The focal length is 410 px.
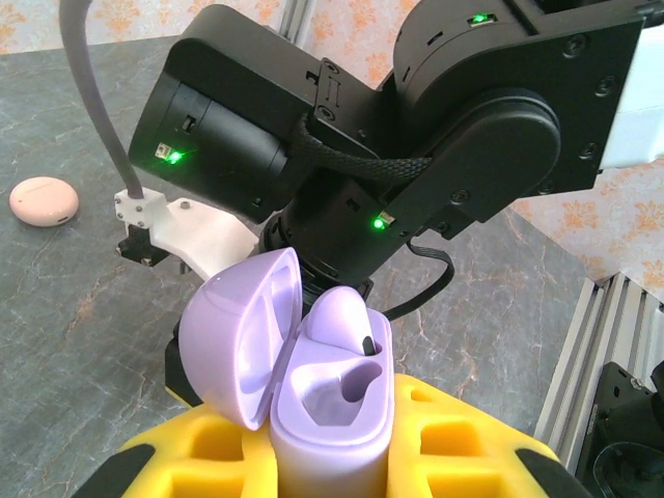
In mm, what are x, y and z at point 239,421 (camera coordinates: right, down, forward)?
(-14, 27, 63)

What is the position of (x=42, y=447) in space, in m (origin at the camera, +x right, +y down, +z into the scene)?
(-0.181, 0.125, 0.257)

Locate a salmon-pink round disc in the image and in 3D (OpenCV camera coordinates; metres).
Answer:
(43, 201), at (-0.242, -0.041, 0.344)

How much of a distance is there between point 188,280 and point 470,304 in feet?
1.031

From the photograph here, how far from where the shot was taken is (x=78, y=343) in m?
0.302

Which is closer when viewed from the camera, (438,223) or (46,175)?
(438,223)

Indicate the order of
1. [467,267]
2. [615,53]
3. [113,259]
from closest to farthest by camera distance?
[615,53]
[113,259]
[467,267]

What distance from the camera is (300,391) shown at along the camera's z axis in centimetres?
7.1

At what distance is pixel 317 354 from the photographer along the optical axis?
78 mm

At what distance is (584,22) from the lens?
0.110 m

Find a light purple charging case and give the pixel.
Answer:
(334, 419)

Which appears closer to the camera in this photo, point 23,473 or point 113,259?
point 23,473

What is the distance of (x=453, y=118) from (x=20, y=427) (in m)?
0.312

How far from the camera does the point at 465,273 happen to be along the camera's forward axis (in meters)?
0.509

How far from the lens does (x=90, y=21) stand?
52.4 cm

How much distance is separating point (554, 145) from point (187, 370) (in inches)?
4.51

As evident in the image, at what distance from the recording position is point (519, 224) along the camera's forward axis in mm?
627

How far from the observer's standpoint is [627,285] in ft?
2.049

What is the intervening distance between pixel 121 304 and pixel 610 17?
34.8cm
